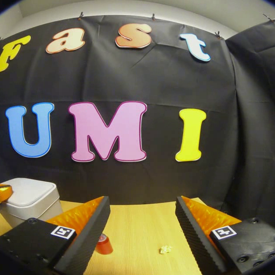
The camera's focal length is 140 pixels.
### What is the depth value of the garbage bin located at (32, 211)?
Around 22.8cm.

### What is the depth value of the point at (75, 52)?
Around 54.5cm.

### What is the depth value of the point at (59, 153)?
Around 60.6cm.

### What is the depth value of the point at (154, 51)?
Around 61.0cm.

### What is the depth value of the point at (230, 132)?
Around 72.3cm.

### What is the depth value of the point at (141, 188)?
Around 70.4cm.

